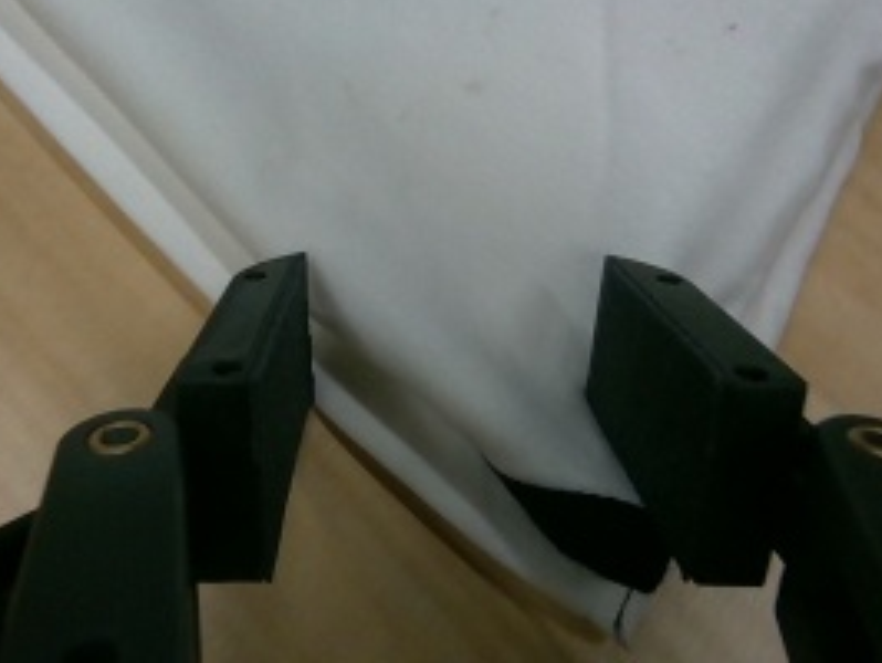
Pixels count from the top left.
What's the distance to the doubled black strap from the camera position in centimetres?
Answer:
8.9
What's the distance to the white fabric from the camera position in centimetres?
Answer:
12.8
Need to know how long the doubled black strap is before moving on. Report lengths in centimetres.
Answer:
2.2
